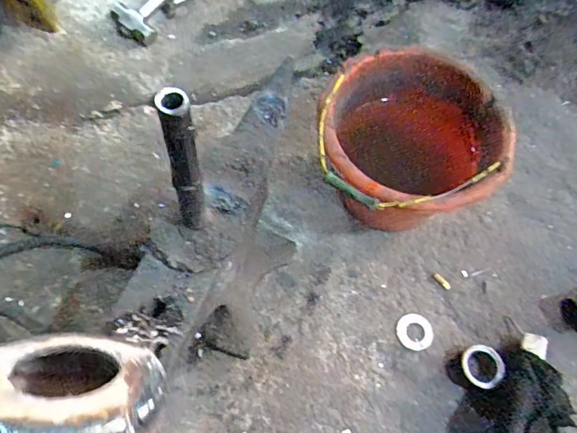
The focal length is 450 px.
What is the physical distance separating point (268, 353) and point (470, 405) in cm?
29.8

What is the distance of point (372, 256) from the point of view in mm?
764

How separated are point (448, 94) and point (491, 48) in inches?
20.12

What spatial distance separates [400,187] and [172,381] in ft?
1.624

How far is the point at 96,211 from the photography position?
766 millimetres

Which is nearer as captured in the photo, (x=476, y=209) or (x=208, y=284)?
(x=208, y=284)

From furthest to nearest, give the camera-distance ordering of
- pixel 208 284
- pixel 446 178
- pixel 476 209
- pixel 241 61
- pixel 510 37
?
pixel 510 37 → pixel 241 61 → pixel 476 209 → pixel 446 178 → pixel 208 284

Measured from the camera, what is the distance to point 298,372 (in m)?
0.671

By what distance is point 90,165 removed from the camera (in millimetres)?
802

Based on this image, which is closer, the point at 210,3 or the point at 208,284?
the point at 208,284

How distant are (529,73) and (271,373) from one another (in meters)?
0.858

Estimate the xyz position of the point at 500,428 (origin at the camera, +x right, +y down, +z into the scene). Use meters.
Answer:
(0.283, 0.283, 0.605)

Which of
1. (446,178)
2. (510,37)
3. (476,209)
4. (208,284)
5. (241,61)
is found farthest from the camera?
(510,37)

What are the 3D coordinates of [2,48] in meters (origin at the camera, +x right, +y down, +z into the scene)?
(-0.554, -0.324, 0.877)

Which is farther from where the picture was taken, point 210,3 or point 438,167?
point 210,3

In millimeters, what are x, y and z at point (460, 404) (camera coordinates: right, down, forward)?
(247, 270, 650)

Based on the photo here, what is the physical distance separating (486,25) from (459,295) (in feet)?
2.456

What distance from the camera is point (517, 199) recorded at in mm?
860

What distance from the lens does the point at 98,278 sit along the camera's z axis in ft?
2.369

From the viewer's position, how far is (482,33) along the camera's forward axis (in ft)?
3.709

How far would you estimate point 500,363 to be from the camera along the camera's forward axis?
651mm

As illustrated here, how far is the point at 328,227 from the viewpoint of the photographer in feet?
2.564

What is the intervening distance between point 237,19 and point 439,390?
2.777ft
